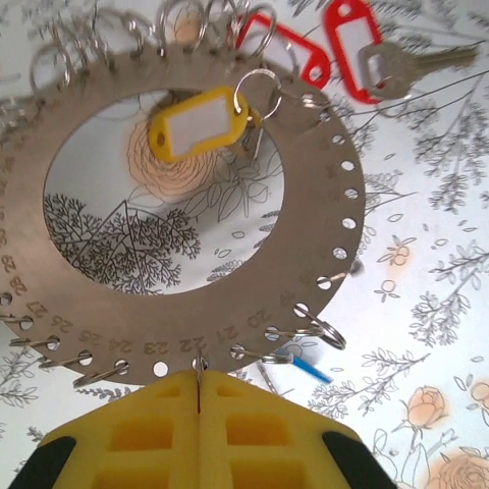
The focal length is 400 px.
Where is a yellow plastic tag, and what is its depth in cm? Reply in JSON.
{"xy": [202, 124], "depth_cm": 15.4}
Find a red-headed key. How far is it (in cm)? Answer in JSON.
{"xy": [348, 19], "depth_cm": 17.4}
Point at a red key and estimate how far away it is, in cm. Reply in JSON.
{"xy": [315, 71], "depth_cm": 17.5}
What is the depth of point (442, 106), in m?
0.18
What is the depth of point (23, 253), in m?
0.13
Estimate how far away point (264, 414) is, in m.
0.07
